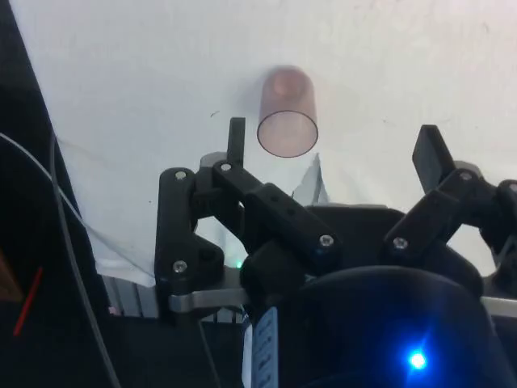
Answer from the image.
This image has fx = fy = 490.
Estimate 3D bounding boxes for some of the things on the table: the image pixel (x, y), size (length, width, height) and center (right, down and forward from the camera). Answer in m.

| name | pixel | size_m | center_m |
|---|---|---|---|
| pink transparent cup | [287, 128] | [0.066, 0.064, 0.100] | [0.035, -0.102, 0.577] |

